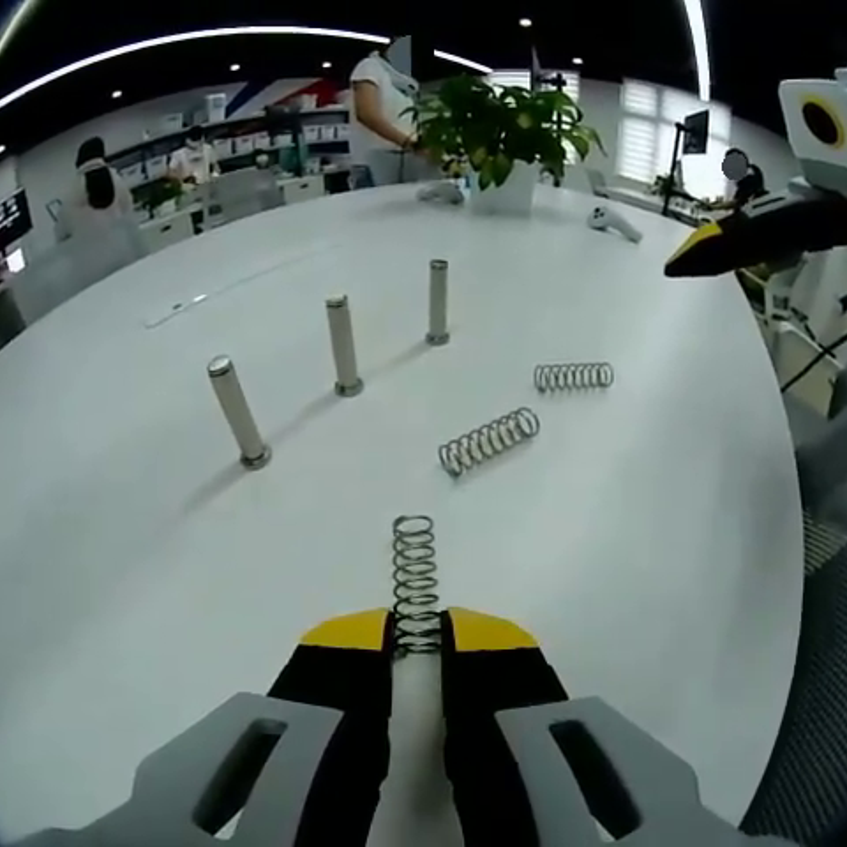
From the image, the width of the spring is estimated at 0.6 inches.
